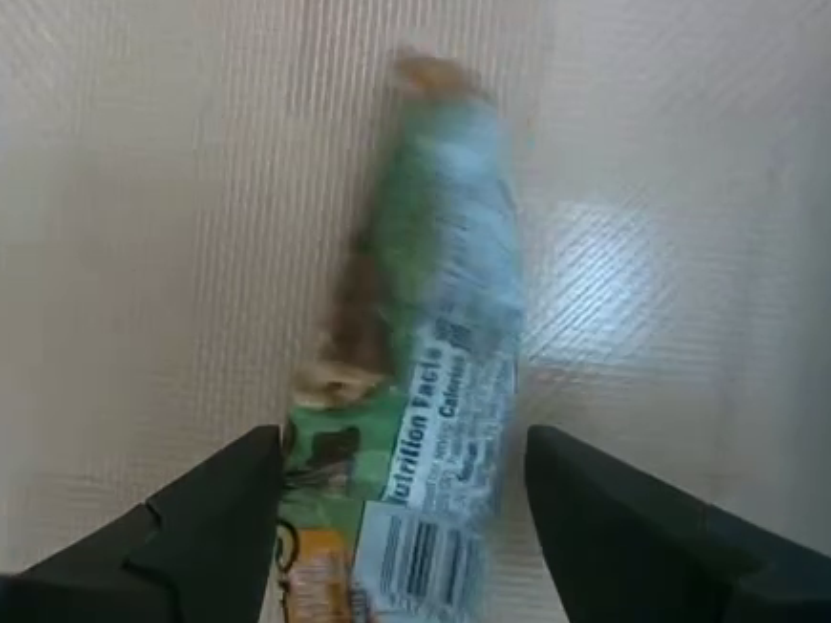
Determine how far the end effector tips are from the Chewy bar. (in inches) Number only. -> 0.4
